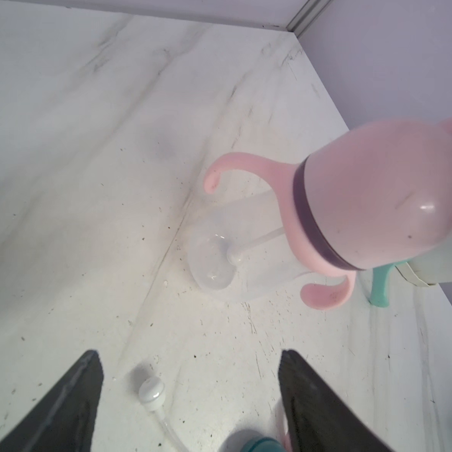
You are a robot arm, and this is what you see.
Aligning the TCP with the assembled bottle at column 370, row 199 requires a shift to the right.
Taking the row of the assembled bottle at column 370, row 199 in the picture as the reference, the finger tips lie below it.
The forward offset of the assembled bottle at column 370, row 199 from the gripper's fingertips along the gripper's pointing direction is 0.044 meters.
